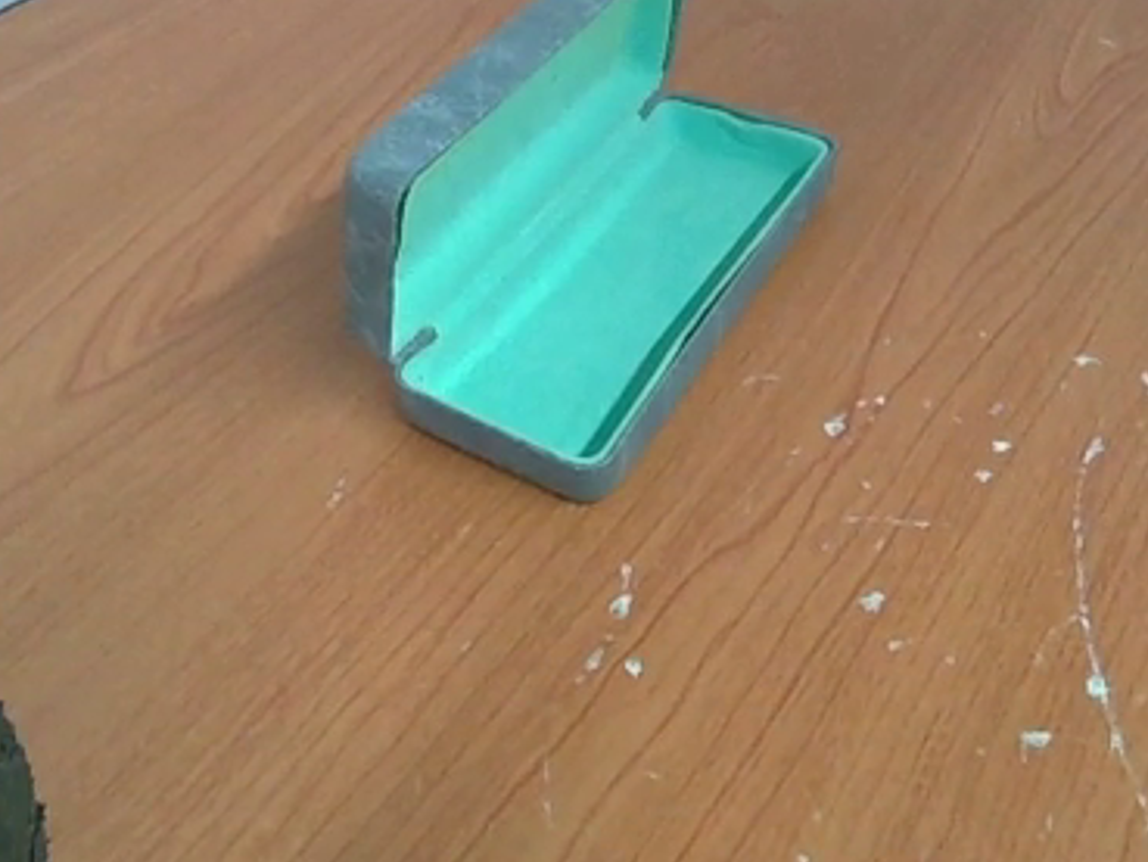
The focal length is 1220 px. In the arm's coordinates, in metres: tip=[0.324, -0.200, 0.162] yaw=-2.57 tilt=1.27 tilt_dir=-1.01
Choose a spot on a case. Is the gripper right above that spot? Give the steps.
Case: pixel (561, 225)
Going straight down, the gripper lands: below the image
Offset right in the image: about -0.012 m
Offset up in the image: about 0.254 m
Image right, in the arm's axes = (cos(yaw), sin(yaw)) = (cos(-2.57), sin(-2.57)) = (-0.841, -0.541)
Image up, in the arm's axes = (-sin(yaw), cos(yaw)) = (0.541, -0.841)
Move = offset right * image right + offset up * image up = -0.012 * (-0.841, -0.541) + 0.254 * (0.541, -0.841) = (0.148, -0.207) m
Goal = tip + move = (0.324, -0.200) + (0.148, -0.207) = (0.472, -0.407) m
Length of the move = sqrt(0.148^2 + (-0.207)^2) = 0.254 m
Lined up (within 0.02 m)? 0.254 >= 0.02, so no
